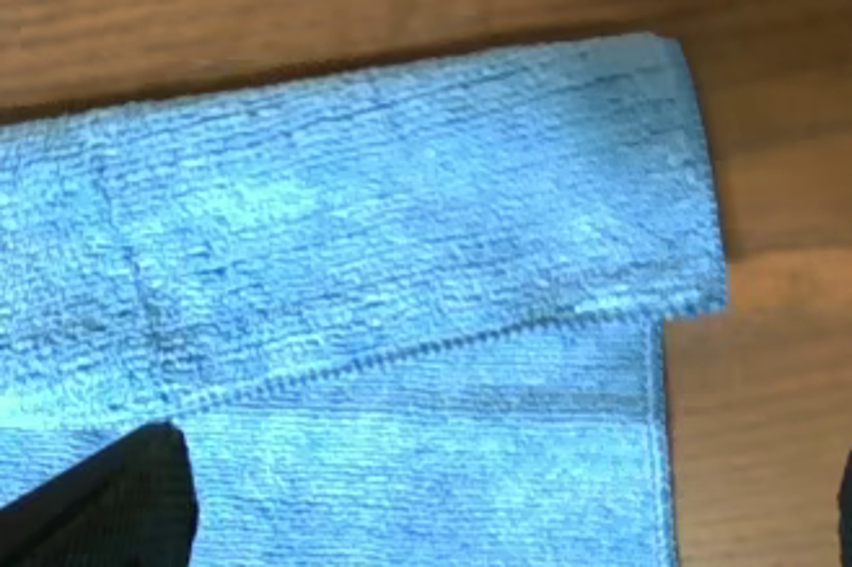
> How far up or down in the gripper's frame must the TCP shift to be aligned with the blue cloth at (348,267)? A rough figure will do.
down by 35 millimeters
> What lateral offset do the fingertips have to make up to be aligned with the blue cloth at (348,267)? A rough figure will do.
left by 41 millimeters
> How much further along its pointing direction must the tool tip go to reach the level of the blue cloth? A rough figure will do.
approx. 112 millimeters
